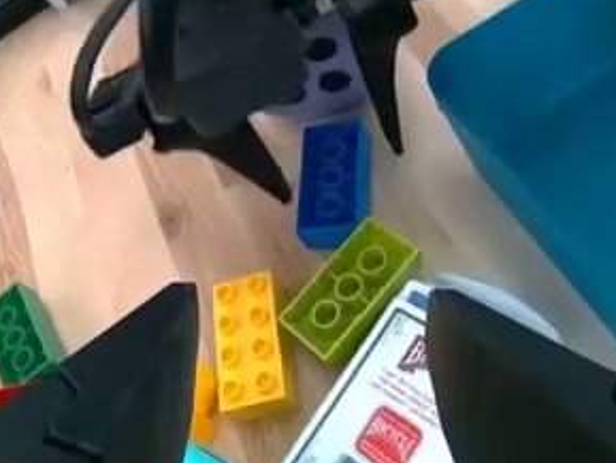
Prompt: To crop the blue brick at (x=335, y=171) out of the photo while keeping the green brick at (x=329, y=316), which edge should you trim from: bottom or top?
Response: Top.

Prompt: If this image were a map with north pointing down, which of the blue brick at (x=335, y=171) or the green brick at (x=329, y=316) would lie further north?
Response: The green brick.

